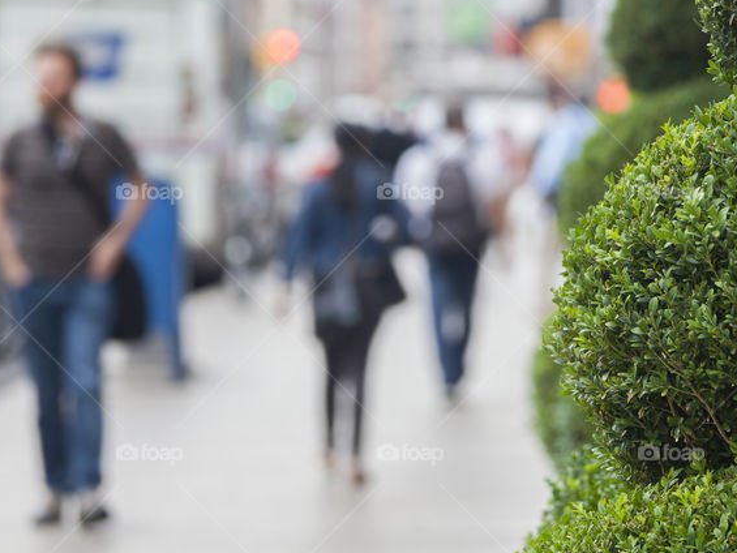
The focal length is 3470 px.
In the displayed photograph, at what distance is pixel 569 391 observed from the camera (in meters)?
6.65

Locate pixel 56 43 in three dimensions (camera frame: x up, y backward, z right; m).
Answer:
(1.05, -15.70, -1.41)

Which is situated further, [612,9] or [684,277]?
[612,9]

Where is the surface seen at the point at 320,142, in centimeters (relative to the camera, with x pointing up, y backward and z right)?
(227, -5894, -82)

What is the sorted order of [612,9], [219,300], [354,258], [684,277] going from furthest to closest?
[219,300]
[354,258]
[612,9]
[684,277]

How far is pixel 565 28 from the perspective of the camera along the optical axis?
49998 mm

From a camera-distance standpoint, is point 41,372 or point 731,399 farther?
point 41,372

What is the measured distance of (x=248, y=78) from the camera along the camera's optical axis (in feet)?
154

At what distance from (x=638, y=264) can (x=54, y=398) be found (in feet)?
31.0

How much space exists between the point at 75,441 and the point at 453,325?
832 cm

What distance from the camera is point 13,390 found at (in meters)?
24.2

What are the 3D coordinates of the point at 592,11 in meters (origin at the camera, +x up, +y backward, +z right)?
(4.81, -62.85, 4.07)

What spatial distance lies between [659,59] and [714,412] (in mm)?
8373

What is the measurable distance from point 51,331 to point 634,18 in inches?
116

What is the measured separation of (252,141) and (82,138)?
128 feet

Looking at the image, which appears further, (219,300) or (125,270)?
(219,300)

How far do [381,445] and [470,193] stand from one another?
15.0 feet

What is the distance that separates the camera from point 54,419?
50.8 ft

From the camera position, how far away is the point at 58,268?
15180mm

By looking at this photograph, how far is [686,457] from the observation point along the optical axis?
649cm

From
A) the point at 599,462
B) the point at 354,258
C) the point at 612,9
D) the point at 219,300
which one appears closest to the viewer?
the point at 599,462

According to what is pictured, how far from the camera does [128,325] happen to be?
16.3 meters

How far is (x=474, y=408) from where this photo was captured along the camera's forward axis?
76.3 feet
